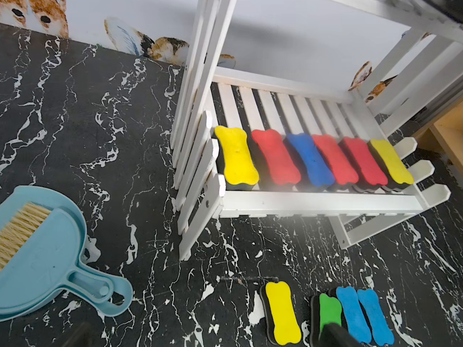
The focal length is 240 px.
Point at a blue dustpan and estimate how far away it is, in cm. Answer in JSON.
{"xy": [19, 258], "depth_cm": 26.9}
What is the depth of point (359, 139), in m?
0.319
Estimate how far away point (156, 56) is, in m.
0.552
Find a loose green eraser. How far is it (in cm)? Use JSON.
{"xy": [329, 312], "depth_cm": 33.2}
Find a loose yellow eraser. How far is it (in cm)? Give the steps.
Pixel: (281, 312)
Opposite edges: (265, 315), (293, 310)
Span in pixels = sqrt((293 - 265)^2 + (315 - 310)^2) = 28 px
Physical span ≈ 3.8 cm
Distance = focal length * physical span / span in pixels = 240 * 3.8 / 28 = 32.6 cm
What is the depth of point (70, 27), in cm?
49.4
